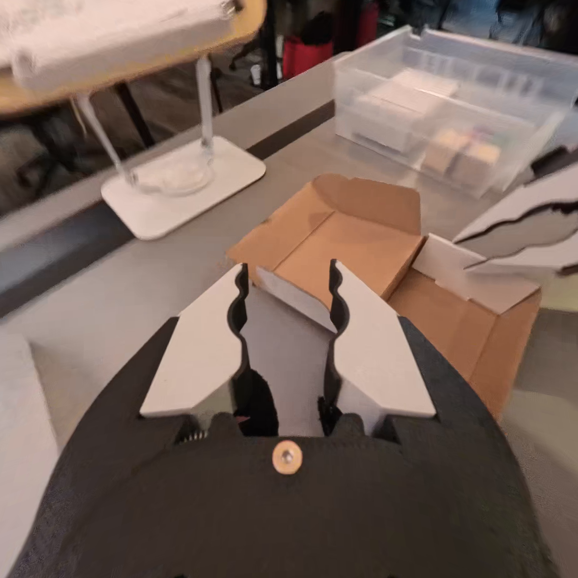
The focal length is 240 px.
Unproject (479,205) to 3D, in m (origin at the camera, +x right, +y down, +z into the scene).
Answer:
(0.270, -0.118, 0.345)

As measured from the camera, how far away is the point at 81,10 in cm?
21.3

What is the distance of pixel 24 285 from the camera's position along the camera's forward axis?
29.3 cm

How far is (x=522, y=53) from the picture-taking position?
0.36 meters

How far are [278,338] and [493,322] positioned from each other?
22.6 cm

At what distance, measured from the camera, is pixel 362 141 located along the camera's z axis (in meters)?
0.42

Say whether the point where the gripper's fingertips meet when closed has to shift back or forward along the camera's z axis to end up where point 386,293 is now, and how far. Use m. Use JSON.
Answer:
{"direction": "forward", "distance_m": 0.077}

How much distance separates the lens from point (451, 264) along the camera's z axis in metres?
0.25

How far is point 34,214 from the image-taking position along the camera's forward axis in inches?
14.13

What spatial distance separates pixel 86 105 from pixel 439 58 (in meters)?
0.55

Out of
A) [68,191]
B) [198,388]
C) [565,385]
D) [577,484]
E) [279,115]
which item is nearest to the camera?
[198,388]

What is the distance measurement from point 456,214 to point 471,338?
0.18 meters

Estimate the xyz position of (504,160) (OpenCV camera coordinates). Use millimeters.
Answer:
(266, -157, 298)

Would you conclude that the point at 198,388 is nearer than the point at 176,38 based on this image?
Yes

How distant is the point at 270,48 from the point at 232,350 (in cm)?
275.7

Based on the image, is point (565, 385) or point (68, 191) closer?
point (565, 385)

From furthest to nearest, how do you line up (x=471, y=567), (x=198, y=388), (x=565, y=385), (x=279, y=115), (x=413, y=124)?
(x=279, y=115)
(x=413, y=124)
(x=565, y=385)
(x=198, y=388)
(x=471, y=567)

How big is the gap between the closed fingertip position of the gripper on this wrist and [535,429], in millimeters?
256

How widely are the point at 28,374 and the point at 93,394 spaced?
0.07 meters

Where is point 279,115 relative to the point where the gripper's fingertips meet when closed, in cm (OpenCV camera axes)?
(-2.0, -33.8, 34.1)

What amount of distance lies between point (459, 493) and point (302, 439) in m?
0.03

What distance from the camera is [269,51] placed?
2005 millimetres

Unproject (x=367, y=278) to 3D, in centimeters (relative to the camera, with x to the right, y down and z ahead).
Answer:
(7.5, -1.0, 23.1)

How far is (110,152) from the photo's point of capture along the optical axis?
0.31m

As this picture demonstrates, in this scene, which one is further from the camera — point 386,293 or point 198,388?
point 386,293

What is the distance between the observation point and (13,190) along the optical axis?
159.8 centimetres

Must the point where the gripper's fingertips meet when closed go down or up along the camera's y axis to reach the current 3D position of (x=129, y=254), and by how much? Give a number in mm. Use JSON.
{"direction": "up", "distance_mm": 29}
